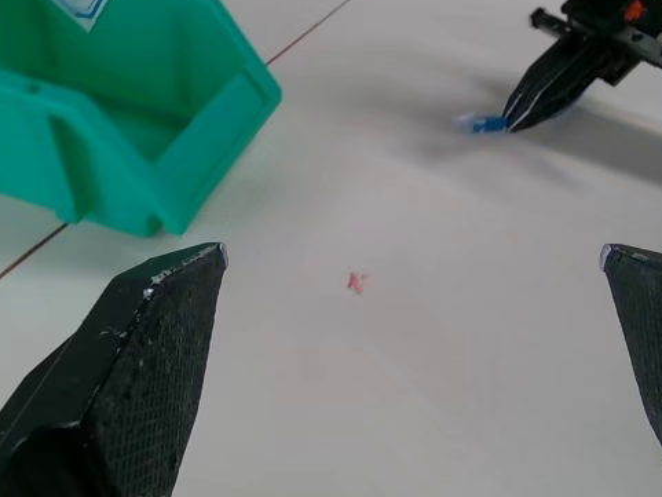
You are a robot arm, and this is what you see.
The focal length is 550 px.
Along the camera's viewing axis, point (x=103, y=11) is 29.1 cm out.
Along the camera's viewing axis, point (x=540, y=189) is 32.7 cm out.
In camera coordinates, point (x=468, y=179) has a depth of 32.6 cm.
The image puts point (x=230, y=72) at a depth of 29.2 cm.
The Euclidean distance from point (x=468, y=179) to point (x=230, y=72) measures 15.2 cm.
